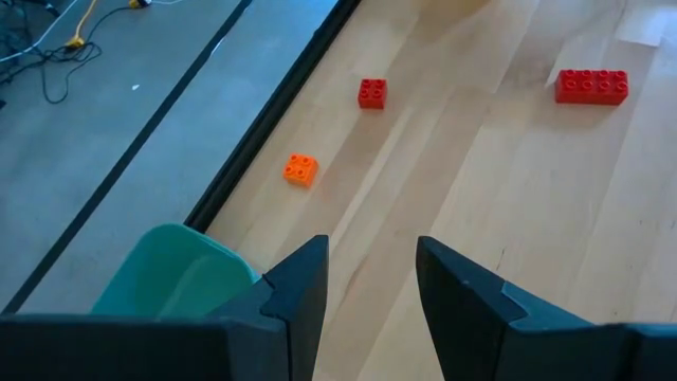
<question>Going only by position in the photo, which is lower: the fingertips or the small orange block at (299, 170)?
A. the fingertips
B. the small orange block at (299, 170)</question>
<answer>A.</answer>
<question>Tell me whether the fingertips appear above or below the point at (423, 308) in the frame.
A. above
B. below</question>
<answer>A.</answer>
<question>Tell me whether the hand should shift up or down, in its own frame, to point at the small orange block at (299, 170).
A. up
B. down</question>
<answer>B.</answer>
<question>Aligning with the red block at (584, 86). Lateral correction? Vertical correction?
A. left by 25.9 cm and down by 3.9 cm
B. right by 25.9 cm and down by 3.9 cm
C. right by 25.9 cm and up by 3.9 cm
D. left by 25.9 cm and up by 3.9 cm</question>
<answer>C.</answer>
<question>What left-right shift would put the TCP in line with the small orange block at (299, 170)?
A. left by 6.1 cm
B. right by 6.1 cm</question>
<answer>A.</answer>
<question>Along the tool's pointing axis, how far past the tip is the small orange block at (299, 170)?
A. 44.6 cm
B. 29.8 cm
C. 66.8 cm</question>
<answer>B.</answer>
